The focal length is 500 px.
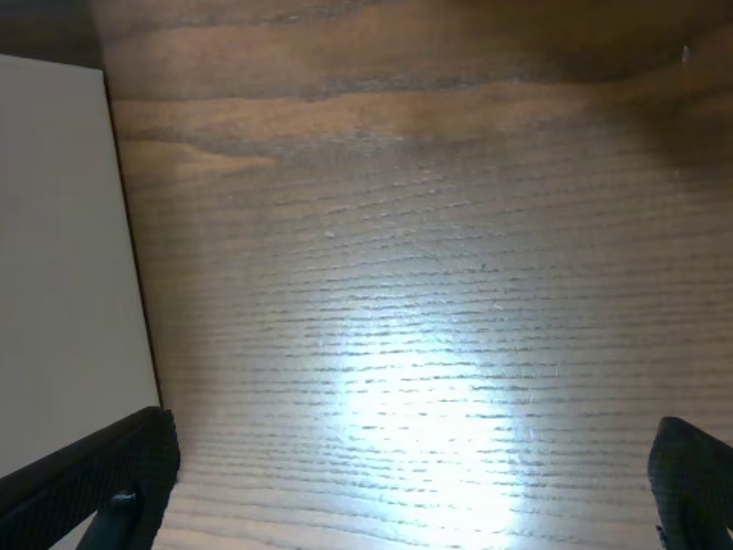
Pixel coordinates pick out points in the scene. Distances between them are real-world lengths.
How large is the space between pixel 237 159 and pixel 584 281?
13.4 centimetres

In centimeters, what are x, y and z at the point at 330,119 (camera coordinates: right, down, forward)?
(-1.2, -5.5, 17.6)

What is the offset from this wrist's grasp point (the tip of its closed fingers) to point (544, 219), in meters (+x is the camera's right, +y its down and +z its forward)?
(0.053, -0.053, 0.070)

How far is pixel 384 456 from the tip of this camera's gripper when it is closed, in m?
0.119

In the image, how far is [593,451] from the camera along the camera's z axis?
180 mm

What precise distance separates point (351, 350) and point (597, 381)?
3.66 inches

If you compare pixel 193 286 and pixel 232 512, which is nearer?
pixel 193 286

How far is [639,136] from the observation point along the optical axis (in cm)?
15.0

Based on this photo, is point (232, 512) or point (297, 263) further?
point (232, 512)

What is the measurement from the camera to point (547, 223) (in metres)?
0.164

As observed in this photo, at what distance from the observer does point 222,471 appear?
9.13 inches

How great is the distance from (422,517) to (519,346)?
3.49 inches

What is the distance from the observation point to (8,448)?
0.537ft

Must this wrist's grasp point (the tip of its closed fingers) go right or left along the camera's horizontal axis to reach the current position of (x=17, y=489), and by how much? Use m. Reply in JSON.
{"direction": "left", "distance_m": 0.050}

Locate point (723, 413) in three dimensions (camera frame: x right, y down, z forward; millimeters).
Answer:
(125, 49, 163)

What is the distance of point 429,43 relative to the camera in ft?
0.527

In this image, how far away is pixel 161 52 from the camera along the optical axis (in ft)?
0.616

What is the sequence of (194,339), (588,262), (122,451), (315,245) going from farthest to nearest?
(194,339) → (315,245) → (588,262) → (122,451)

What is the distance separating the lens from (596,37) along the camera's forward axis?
0.146 m

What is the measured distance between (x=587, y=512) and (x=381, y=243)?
0.435 feet

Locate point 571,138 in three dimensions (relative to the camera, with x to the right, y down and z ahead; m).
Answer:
(0.067, -0.044, 0.155)

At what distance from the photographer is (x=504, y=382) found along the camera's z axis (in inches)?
7.21

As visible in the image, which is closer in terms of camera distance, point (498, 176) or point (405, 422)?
point (498, 176)

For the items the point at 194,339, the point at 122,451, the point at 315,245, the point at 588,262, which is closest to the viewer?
the point at 122,451

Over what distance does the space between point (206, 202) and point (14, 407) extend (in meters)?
0.092

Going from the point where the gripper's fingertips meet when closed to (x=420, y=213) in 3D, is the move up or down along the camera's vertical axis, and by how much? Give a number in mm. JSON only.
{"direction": "up", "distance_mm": 56}

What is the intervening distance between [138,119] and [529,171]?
14.9 cm
